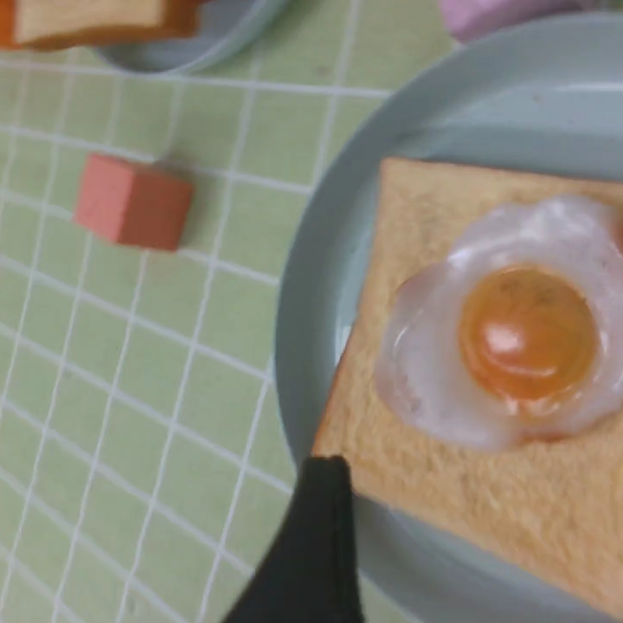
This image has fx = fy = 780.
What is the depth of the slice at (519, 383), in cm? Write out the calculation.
Physical size ≈ 11.1 cm
Endpoints: (466, 538), (590, 181)
Apparent size = √((590 − 466)² + (538 − 181)²) = 378 px
Distance from the camera = focal length × physical size ÷ apparent size = 780 × 11.1 ÷ 378 = 22.9 cm
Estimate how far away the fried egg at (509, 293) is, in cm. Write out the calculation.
Physical size ≈ 6.9 cm
Endpoints: (496, 208), (532, 440)
Apparent size = √((532 − 496)² + (440 − 208)²) = 235 px
Distance from the camera = focal length × physical size ÷ apparent size = 780 × 6.9 ÷ 235 = 22.9 cm
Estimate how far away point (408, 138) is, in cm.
27.3
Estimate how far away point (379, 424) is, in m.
0.263
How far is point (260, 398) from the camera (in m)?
0.328
